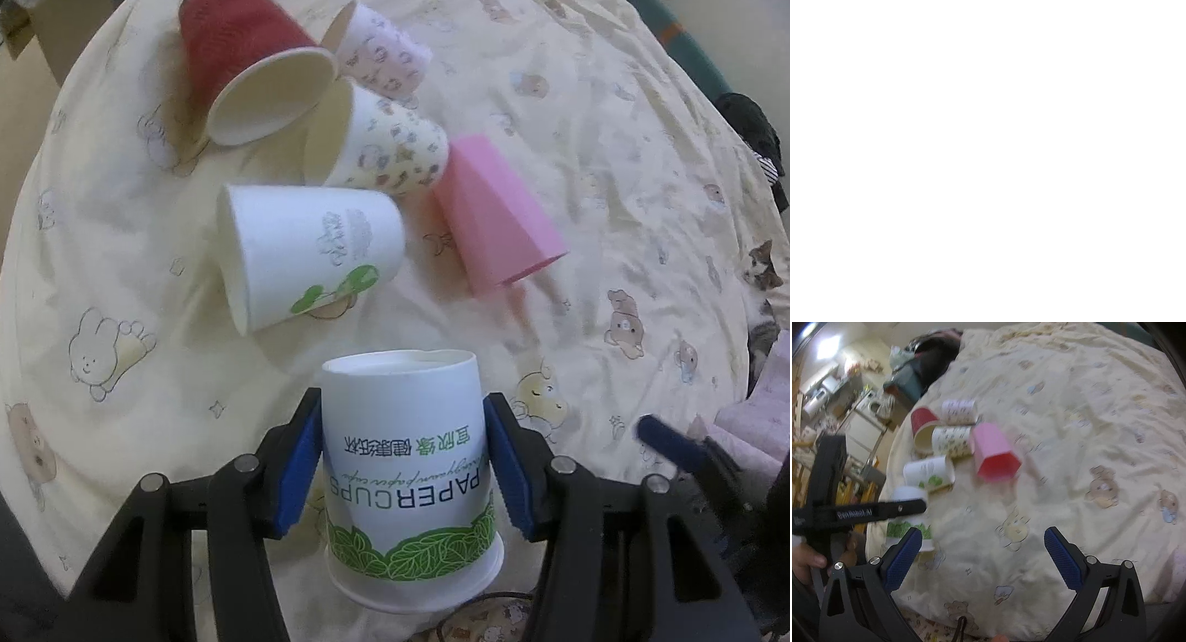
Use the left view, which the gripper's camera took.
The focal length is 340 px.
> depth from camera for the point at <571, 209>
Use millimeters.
275 mm.
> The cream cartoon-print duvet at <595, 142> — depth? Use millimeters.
303 mm.
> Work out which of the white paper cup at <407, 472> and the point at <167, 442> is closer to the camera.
The white paper cup at <407, 472>.
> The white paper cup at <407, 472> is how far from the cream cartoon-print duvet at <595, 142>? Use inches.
15.8 in.
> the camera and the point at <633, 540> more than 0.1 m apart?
No.
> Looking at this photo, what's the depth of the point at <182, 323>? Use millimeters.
159 mm.
